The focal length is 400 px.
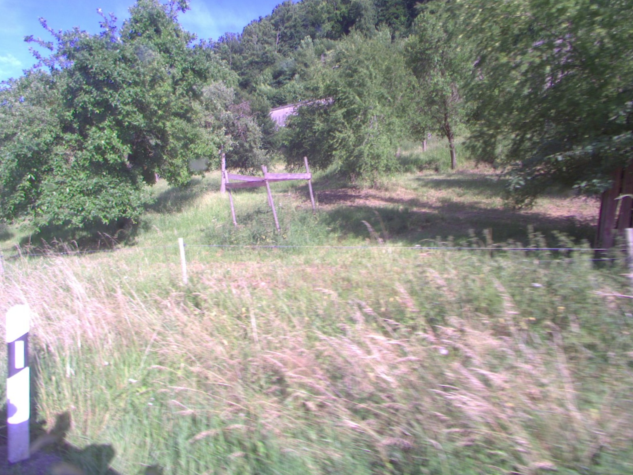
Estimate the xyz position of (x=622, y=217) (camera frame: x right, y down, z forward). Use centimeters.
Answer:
(527, -34, 717)

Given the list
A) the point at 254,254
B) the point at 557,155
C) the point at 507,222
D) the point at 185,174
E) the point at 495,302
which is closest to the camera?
the point at 495,302

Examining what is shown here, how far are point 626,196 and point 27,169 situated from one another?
13.8m

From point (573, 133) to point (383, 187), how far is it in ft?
34.4

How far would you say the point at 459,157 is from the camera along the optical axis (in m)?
25.5

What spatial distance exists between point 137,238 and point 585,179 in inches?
501

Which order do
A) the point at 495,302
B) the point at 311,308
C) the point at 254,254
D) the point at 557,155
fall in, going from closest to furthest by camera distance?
the point at 495,302
the point at 311,308
the point at 557,155
the point at 254,254

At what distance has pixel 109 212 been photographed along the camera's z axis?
1119 cm

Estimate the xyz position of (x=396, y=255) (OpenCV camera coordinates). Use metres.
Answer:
(1.63, 0.34, 8.17)

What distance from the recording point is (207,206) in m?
16.4

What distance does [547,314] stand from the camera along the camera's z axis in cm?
367

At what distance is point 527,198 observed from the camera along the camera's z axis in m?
8.67

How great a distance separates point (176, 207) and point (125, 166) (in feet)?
13.5

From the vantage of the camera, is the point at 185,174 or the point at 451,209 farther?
the point at 185,174

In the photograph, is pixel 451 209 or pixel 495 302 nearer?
pixel 495 302

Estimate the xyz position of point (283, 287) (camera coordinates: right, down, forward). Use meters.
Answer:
(-0.56, 0.81, 6.69)

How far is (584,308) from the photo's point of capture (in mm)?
3515

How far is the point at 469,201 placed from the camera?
13730 mm

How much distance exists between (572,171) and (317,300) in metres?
6.00

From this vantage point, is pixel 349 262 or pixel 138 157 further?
pixel 138 157

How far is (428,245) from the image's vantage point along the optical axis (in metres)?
8.91

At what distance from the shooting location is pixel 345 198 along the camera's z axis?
54.5ft

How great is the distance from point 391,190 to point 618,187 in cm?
990
